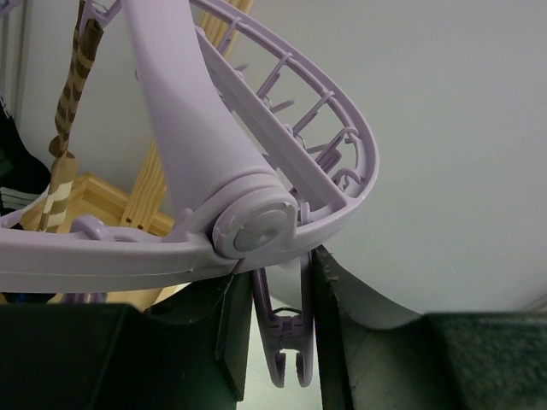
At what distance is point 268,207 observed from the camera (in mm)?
89

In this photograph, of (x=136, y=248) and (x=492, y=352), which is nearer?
(x=492, y=352)

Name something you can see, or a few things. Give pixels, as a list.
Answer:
- brown striped sock [73, 94]

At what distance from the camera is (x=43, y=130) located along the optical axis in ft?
1.995

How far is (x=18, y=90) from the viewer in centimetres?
57.0

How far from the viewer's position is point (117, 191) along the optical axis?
1.896ft

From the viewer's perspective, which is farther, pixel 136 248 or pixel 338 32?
pixel 338 32

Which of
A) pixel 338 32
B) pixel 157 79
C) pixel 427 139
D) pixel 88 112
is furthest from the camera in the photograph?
pixel 88 112

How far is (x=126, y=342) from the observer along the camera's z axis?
3.6 cm

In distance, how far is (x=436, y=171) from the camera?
1.751 ft

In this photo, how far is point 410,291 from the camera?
0.670m

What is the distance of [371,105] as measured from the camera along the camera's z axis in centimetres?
49.6

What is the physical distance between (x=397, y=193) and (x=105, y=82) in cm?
51.5

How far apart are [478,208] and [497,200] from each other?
32 millimetres

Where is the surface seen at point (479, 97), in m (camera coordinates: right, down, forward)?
(0.289, -0.155, 0.473)

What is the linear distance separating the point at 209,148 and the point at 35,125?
2.223ft

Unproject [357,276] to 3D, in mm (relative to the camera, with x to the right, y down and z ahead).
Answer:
(159, 141, 667)

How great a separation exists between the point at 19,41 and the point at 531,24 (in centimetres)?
73.6
